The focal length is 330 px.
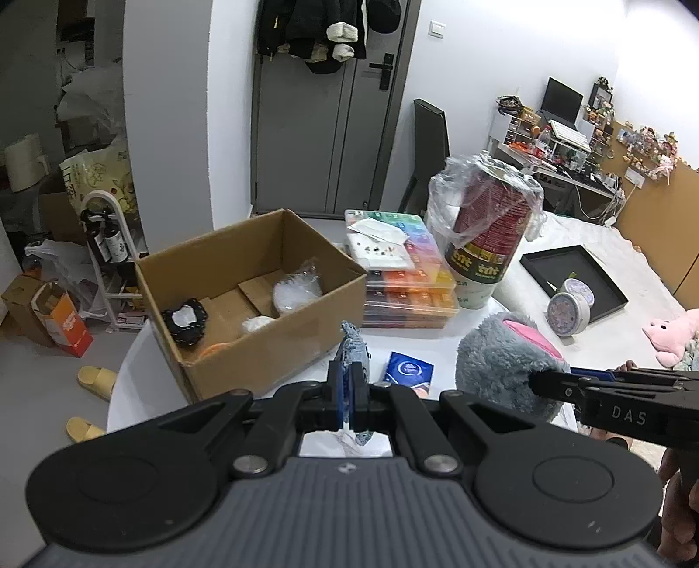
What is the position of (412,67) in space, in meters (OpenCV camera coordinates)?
(0.356, -1.207, 1.419)

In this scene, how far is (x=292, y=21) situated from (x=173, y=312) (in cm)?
138.1

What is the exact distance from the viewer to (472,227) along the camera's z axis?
0.372m

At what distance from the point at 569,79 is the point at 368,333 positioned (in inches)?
88.75

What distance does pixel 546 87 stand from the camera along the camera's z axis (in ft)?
4.766

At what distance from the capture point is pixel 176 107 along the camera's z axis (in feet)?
2.170

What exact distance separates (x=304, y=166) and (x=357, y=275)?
161.6 cm

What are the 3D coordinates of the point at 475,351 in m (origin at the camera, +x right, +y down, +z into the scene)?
(0.089, 0.041, 0.209)

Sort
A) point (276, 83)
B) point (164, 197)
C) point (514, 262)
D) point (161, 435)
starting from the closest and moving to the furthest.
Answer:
point (161, 435) → point (164, 197) → point (514, 262) → point (276, 83)

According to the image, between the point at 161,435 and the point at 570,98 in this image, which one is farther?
the point at 570,98

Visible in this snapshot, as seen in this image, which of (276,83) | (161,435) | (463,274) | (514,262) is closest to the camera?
(161,435)

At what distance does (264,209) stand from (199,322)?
5.637 ft

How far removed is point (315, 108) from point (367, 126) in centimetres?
30.3

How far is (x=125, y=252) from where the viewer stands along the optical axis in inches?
34.63

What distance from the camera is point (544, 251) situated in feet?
3.632

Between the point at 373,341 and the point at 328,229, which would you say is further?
the point at 328,229

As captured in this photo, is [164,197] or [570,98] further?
[570,98]

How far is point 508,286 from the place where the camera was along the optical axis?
0.966 m

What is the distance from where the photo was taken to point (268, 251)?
427 millimetres

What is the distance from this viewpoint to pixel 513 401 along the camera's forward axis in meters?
0.185

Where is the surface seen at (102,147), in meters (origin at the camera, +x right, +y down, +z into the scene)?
(-0.872, -0.517, 0.831)

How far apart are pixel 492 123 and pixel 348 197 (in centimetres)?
102.9

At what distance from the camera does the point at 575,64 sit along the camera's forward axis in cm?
130.9
